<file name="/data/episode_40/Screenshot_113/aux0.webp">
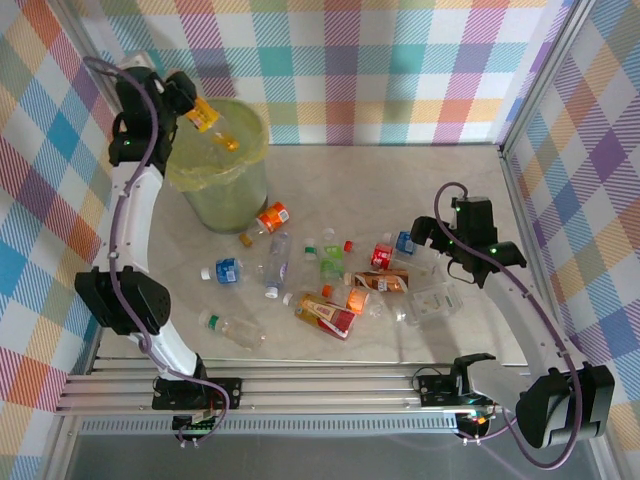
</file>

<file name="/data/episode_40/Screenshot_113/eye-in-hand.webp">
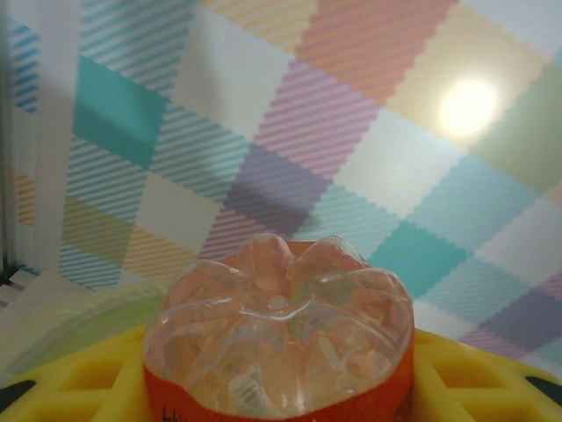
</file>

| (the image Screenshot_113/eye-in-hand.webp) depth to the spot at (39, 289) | 47.9 cm |
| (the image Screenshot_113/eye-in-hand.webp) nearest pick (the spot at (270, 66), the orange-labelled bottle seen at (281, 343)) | the orange-labelled bottle seen at (281, 343) |
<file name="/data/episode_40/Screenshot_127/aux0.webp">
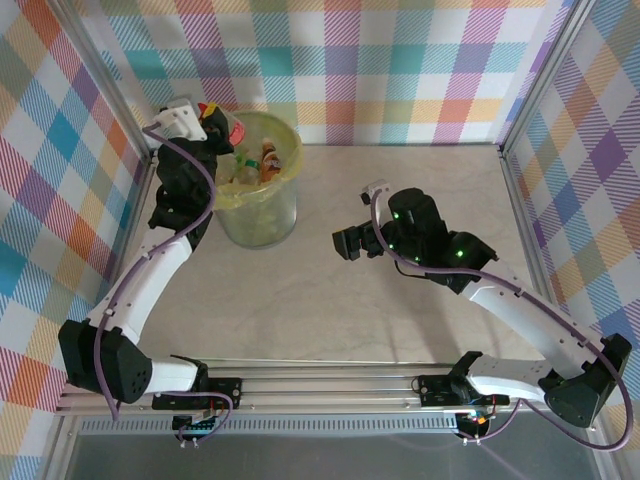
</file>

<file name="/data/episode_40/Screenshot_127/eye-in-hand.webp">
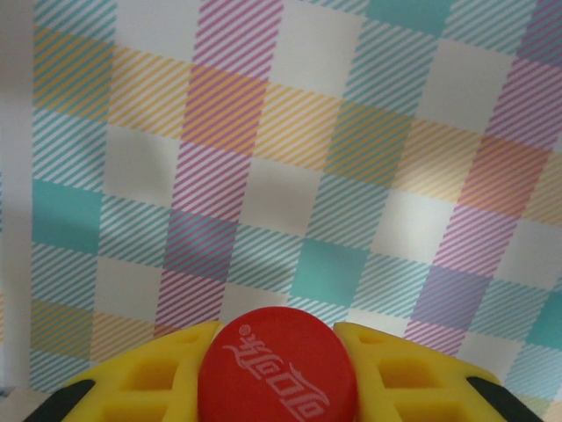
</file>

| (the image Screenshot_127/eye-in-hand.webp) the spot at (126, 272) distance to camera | 46.4 cm |
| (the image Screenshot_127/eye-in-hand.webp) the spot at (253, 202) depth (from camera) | 43.4 cm |
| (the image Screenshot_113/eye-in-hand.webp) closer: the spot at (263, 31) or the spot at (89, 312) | the spot at (89, 312) |
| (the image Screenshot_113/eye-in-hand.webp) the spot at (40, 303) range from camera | 46.6 cm |
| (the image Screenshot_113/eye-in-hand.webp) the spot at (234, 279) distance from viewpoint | 7.5 cm |
